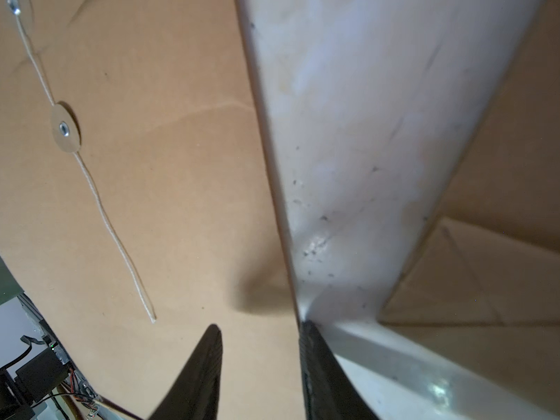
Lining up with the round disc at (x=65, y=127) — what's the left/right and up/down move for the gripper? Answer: left 106 millimetres; up 65 millimetres
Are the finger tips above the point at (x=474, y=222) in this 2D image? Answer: no
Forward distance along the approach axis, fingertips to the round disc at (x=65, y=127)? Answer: 67 millimetres
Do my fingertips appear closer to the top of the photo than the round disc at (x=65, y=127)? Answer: no
